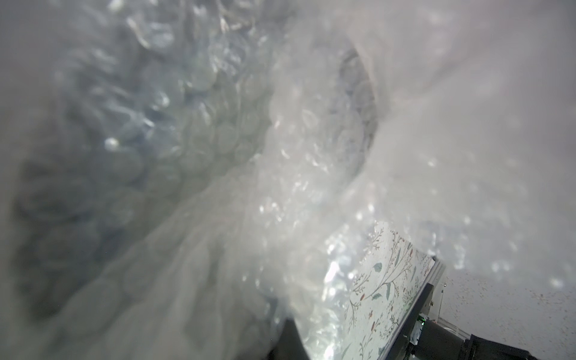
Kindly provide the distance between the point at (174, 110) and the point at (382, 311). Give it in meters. 0.313
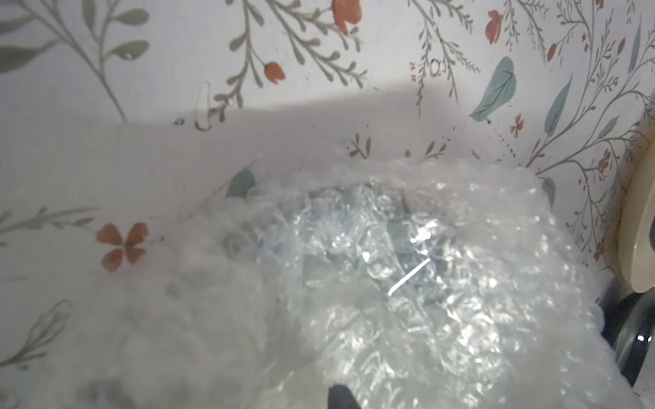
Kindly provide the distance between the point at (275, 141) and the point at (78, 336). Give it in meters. 0.068
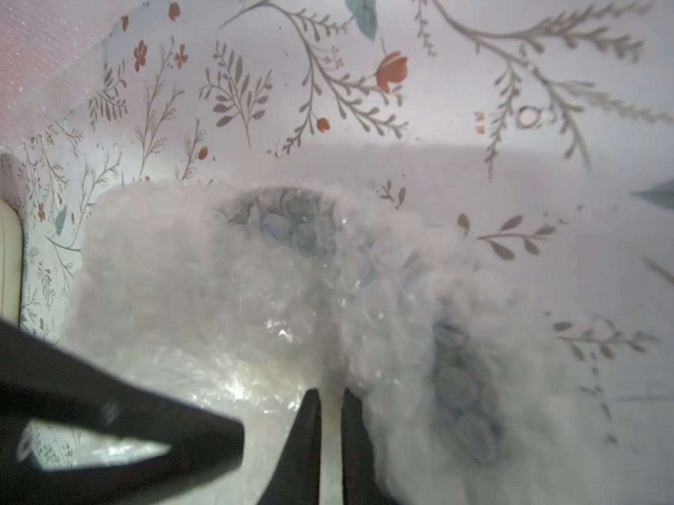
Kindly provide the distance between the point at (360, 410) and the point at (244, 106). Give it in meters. 0.131
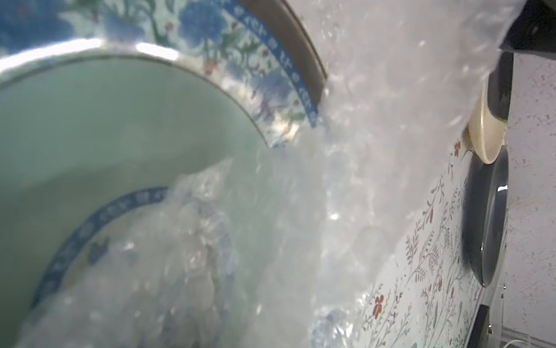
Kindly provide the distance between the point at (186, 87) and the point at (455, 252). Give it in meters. 0.344
